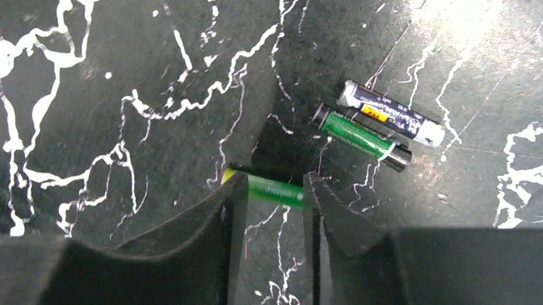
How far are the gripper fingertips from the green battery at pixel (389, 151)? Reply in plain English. Around 5.0 cm to the green battery at pixel (389, 151).
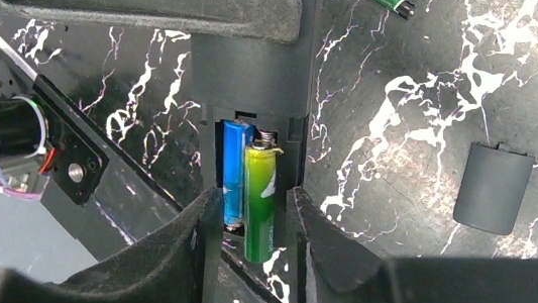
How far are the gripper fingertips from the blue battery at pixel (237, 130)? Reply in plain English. Around 2.4 cm to the blue battery at pixel (237, 130).
